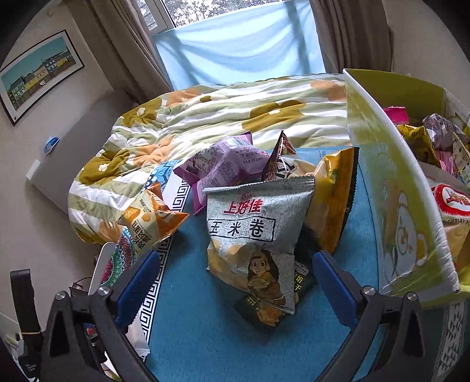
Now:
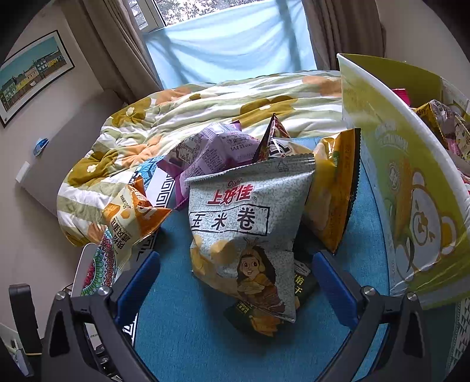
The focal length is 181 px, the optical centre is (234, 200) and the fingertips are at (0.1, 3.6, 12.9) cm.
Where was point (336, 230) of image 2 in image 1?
[332, 237]
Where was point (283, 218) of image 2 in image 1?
[286, 228]
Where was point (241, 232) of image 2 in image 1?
[252, 239]
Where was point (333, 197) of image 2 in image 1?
[330, 209]
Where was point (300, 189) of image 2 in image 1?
[301, 205]
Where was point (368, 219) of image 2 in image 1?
[363, 227]
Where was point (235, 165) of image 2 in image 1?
[247, 178]
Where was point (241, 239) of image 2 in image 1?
[252, 244]
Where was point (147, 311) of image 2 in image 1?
[164, 304]
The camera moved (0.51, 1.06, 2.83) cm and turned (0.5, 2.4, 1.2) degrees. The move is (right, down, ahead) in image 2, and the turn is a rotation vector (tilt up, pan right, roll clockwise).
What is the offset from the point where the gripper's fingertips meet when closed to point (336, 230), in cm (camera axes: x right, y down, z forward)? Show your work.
In image 1: (332, 237)
Lens distortion: too large to triangulate
Depth ≈ 13.7 cm
Right of the camera ≈ 8.8 cm
Down from the camera ≈ 2.6 cm
From the fingertips = (right, down, depth) − fingertips = (8.8, 2.6, 13.7) − (0.1, 3.6, 12.9) = (8.7, -1.0, 0.8) cm
Is that point where the fingertips would close? no
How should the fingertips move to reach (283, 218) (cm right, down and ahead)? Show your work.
In image 1: (286, 228)
Lens distortion: small
Corrected for the turn = (286, 228) rotated by (-0.5, -2.4, -1.2) degrees = (279, 228)
Disparity in y = 228 − 218 = 10 px
Pixels from centre = 228 − 200 = 28 px
Depth = (focal length × move down − pixels from centre × move ahead) ÷ disparity = (181 × 1.06 − 28 × 2.83) ÷ 10 = (191.86 − 79.24) ÷ 10 = 112.62 ÷ 10 = 11.3 cm
Right of the camera = (x − centre x) × depth ÷ focal length = (283 − 234) × 11.3 ÷ 181 = 3.1 cm
Down from the camera = (y − centre y) × depth ÷ focal length = (218 − 200) × 11.3 ÷ 181 = 1.1 cm
From the fingertips = (right, down, depth) − fingertips = (3.1, 1.1, 11.3) − (0.1, 3.6, 12.9) = (3.0, -2.5, -1.6) cm
Is that point where the fingertips would close? no
